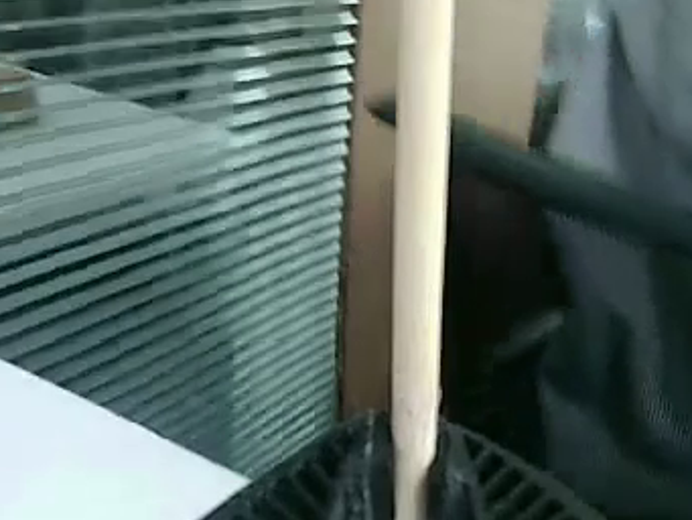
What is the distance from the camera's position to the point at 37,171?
82.5 cm

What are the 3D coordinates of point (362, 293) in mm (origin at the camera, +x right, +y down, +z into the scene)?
(21, 44, 1214)

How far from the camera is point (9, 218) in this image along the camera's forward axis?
2.682ft

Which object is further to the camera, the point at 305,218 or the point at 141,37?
the point at 305,218

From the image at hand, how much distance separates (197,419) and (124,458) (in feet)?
1.797

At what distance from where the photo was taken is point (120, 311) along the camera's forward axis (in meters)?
0.932

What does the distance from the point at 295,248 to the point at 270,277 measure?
0.048 metres

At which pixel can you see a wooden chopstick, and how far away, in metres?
[423, 128], 0.129 metres

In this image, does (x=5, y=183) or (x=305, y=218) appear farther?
(x=305, y=218)

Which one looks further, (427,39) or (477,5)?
(477,5)

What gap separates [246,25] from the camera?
3.126 feet

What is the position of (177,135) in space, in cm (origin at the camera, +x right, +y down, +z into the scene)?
(-16.1, -12.0, 92.8)

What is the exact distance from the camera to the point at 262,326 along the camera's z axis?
110.5cm

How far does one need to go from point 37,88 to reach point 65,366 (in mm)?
256

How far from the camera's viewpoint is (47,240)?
2.787ft

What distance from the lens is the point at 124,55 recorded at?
85.9 centimetres

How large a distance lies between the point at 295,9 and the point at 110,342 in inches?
15.43

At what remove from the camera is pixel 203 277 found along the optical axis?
1.011m
